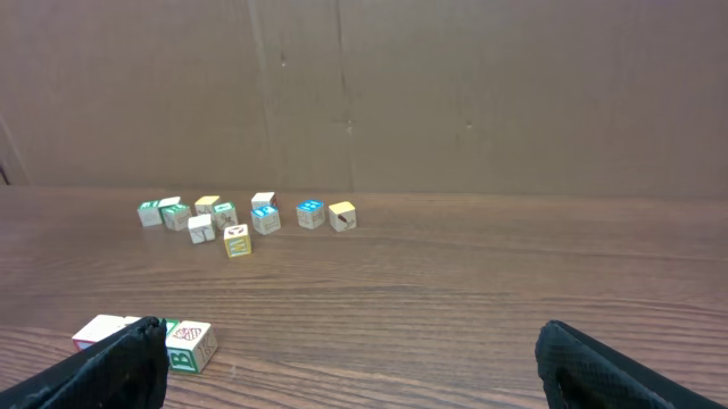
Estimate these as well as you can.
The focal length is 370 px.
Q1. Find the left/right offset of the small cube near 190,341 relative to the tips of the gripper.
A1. 14.7cm left

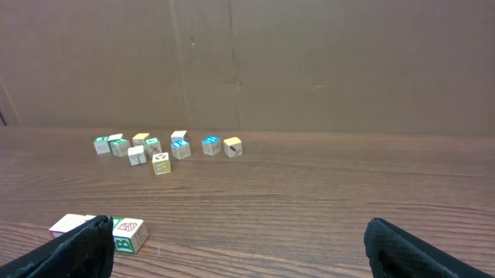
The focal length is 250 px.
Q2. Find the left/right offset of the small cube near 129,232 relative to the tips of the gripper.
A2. 14.7cm left

